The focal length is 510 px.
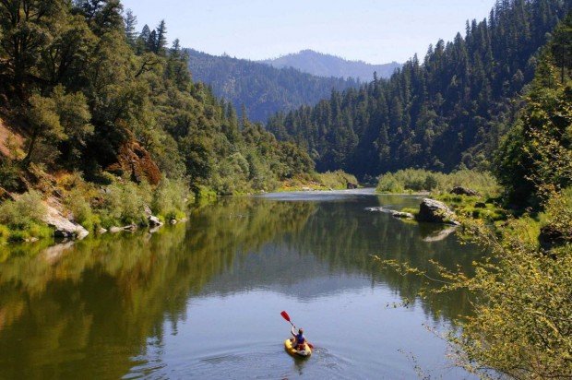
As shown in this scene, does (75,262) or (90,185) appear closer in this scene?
(75,262)

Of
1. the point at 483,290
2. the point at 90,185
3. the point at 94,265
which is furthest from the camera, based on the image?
the point at 90,185

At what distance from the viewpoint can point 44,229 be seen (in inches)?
1902

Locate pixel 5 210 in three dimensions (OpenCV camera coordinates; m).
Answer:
(-24.47, 1.81, 45.00)

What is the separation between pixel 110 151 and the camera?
65125mm

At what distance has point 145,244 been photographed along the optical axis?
5084 centimetres

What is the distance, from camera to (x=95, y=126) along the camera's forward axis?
6444 centimetres

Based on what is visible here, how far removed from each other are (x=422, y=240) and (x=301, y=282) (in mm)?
24281

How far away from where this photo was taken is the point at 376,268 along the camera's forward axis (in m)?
44.0

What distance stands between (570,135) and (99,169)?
56861 millimetres

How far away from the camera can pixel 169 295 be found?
1315 inches

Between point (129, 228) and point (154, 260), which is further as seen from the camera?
point (129, 228)

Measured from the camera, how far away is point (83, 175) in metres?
60.0

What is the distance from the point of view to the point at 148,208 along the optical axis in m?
66.1

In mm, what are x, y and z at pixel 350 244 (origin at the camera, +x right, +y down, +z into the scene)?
(6947, 5948, 55781)

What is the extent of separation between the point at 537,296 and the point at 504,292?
2.47 ft

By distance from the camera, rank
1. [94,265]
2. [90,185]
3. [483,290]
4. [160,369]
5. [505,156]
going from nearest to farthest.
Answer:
[483,290], [160,369], [94,265], [90,185], [505,156]

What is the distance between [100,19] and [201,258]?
39458mm

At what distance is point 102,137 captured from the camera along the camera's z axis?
64.7 m

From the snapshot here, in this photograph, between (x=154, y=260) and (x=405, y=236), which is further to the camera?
(x=405, y=236)

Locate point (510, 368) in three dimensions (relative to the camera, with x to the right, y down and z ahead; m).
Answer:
(4.96, 3.94, 11.38)

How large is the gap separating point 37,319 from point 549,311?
25.3m

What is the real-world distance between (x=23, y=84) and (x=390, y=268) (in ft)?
158
